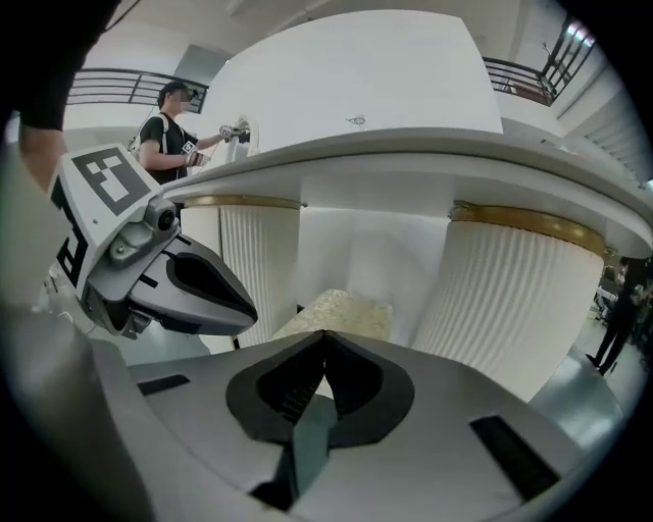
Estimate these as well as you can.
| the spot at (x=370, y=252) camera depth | 28 in |
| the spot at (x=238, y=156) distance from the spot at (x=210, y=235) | 50 in |
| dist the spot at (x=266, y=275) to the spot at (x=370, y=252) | 19 in |
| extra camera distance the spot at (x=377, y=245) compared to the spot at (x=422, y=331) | 16 in |
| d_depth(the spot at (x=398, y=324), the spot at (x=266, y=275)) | 12 in |
